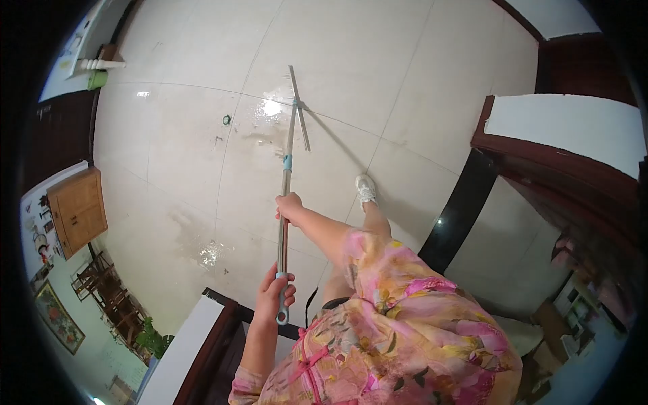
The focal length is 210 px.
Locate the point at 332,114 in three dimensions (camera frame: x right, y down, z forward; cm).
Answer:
(-2.1, -47.4, 96.2)

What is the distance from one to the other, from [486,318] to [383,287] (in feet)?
0.383

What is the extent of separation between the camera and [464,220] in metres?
1.111

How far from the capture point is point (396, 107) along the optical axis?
922 mm

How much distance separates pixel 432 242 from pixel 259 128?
1.218m

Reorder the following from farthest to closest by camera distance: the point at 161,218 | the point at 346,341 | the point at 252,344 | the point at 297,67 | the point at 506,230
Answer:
the point at 161,218
the point at 506,230
the point at 297,67
the point at 252,344
the point at 346,341

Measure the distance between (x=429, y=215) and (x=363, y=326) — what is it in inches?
40.63

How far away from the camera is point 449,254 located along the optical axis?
119.0cm

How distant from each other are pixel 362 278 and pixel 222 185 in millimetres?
1167

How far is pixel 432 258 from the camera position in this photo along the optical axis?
3.967ft

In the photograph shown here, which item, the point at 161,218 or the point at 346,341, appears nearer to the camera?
the point at 346,341

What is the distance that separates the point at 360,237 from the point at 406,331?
0.628 ft

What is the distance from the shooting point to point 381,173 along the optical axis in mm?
1047

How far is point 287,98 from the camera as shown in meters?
0.931

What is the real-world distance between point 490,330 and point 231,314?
1.733 m

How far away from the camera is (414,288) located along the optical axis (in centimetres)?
19.1

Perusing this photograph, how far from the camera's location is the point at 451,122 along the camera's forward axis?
905mm

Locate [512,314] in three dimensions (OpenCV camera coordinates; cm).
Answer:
(162.6, 98.4, 119.3)

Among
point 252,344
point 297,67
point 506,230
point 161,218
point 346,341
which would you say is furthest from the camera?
point 161,218

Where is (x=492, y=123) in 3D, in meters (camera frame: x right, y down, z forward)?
(0.799, -0.437, 0.772)

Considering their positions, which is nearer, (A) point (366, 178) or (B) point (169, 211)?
(A) point (366, 178)

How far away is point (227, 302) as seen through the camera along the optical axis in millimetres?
1463
